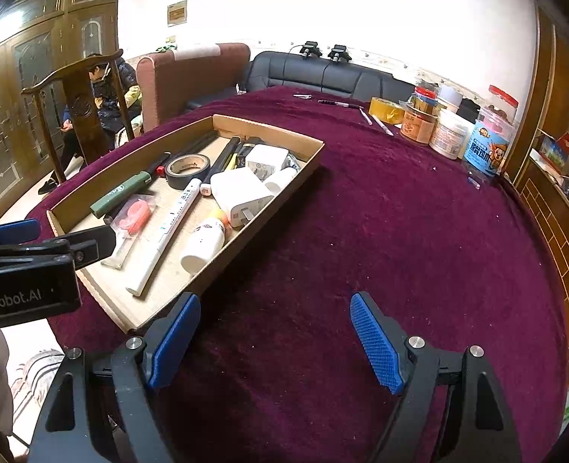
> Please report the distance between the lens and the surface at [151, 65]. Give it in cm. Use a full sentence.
The camera is separated from the surface at [151, 65] by 87.0 centimeters.
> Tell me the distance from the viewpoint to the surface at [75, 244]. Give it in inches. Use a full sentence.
The range from the camera to the surface at [75, 244] is 3.1 inches.
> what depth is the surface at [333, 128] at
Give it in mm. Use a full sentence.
The depth of the surface at [333, 128] is 435 millimeters.
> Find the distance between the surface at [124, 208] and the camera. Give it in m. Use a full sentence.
The surface at [124, 208] appears at a camera distance of 0.199 meters.
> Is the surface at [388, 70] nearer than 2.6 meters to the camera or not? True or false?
true
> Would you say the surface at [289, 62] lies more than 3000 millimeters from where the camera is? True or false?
false
